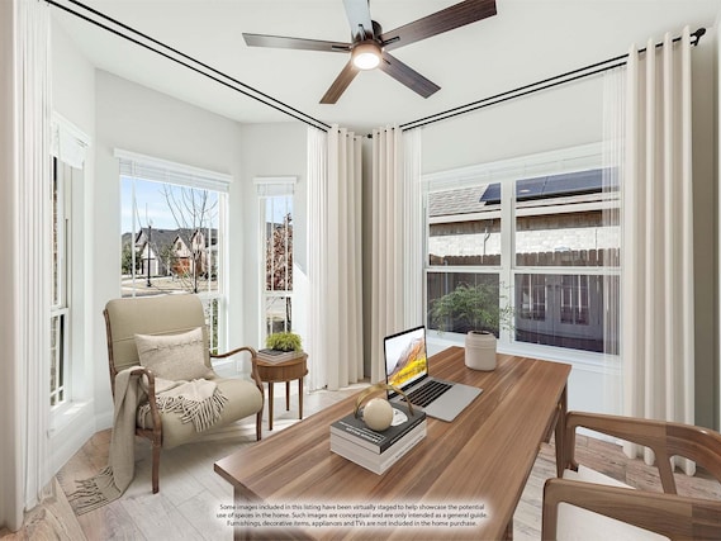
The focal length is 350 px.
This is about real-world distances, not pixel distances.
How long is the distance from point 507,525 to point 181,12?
2769mm

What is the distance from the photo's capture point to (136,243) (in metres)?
2.97

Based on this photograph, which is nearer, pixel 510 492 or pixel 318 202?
pixel 510 492

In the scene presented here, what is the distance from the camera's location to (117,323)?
233 cm

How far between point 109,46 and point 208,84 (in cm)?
69

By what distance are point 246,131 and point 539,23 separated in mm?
2798

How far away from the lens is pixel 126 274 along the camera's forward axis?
291cm

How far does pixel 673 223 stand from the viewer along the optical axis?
86.4 inches

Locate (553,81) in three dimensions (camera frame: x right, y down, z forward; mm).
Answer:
(1432, -1410, 2652)

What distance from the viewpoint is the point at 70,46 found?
89.6 inches

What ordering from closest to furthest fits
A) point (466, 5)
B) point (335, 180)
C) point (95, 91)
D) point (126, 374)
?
point (466, 5) < point (126, 374) < point (95, 91) < point (335, 180)

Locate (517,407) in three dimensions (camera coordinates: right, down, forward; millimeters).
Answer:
(604, 528, 1369)

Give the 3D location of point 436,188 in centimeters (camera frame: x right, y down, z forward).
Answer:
(75, -82, 350)

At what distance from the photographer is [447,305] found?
85.8 inches

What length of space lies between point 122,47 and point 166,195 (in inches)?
47.1

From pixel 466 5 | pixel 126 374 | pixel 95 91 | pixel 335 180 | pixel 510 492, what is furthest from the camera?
pixel 335 180

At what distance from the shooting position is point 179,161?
3197mm

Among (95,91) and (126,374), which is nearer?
(126,374)

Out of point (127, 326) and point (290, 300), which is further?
point (290, 300)

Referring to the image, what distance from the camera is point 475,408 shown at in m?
1.36

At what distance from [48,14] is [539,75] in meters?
3.06

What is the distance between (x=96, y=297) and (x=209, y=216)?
128 centimetres

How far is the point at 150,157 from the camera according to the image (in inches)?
116
